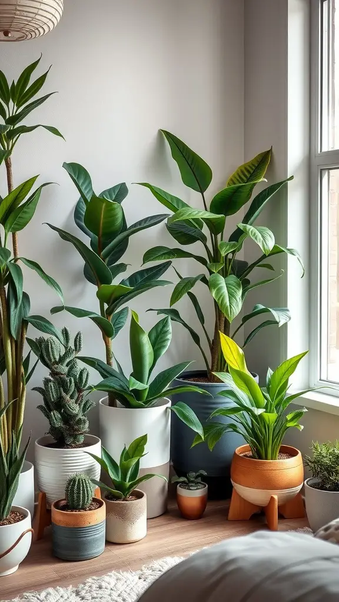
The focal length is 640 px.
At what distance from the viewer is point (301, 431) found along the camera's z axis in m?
2.96

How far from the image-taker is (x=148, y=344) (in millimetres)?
2594

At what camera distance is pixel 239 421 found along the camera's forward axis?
2596 millimetres

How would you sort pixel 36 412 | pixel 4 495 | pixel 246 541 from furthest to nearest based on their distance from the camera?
1. pixel 36 412
2. pixel 4 495
3. pixel 246 541

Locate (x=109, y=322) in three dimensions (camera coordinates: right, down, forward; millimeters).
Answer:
(-246, 88, 2613)

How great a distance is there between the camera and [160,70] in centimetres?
308

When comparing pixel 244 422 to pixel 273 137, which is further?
pixel 273 137

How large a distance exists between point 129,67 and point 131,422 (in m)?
1.66

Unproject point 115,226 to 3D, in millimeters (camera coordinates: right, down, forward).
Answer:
(-225, -314, 2658)

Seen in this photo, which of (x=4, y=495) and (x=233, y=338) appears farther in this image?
(x=233, y=338)

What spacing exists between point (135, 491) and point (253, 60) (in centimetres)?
217

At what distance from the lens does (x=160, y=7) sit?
3.07 meters

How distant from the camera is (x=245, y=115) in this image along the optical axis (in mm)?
3312

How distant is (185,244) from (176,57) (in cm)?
95

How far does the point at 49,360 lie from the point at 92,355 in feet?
1.75

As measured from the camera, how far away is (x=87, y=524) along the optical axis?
2.26 metres

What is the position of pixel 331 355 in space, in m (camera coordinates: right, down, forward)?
(0.76, 0.26, 3.01)

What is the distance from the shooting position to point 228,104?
329 centimetres

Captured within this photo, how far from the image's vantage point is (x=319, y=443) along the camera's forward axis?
2852 millimetres

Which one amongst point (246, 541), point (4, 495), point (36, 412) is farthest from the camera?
point (36, 412)

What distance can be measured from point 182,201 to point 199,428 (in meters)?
1.05

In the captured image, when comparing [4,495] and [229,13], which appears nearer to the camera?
[4,495]

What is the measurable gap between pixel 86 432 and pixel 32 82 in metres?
1.54
